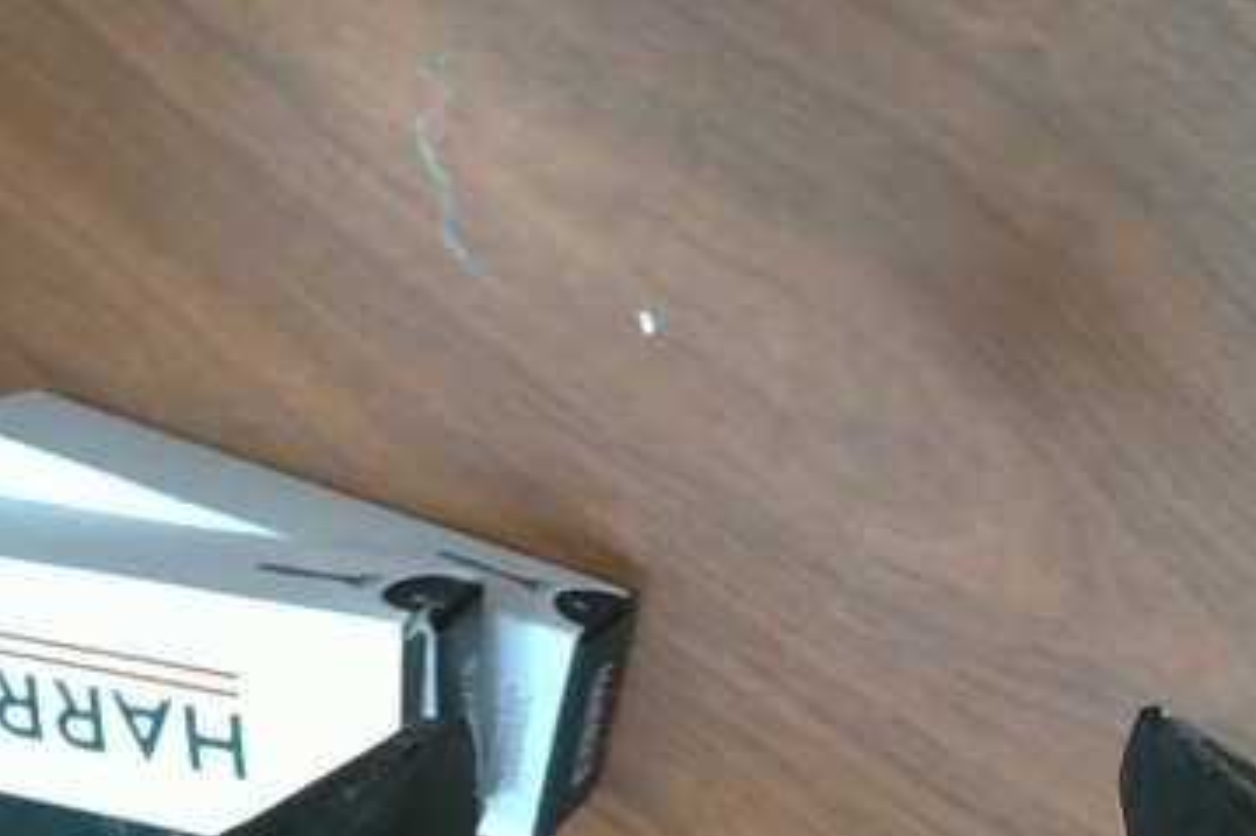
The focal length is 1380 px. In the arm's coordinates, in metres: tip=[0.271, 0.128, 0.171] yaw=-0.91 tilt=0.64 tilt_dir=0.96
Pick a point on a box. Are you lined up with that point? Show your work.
Box: at (131, 669)
Where the gripper would land if lowered straight down: (958, 471)
Error right in the image ≈ -0.161 m
Error up in the image ≈ -0.036 m
Image right, in the arm's axes = (cos(yaw), sin(yaw)) = (cos(-0.91), sin(-0.91)) = (0.614, -0.790)
Image up, in the arm's axes = (-sin(yaw), cos(yaw)) = (0.790, 0.614)
Move = error right × image right + error up × image up = -0.161 × (0.614, -0.790) + (-0.036) × (0.790, 0.614) = (-0.127, 0.105) m
Target = tip + move = (0.271, 0.128) + (-0.127, 0.105) = (0.144, 0.233) m
Distance to move = √((-0.127)² + 0.105²) = 0.165 m
Lined up (within 0.02 m)? 0.165 ≥ 0.02, so no
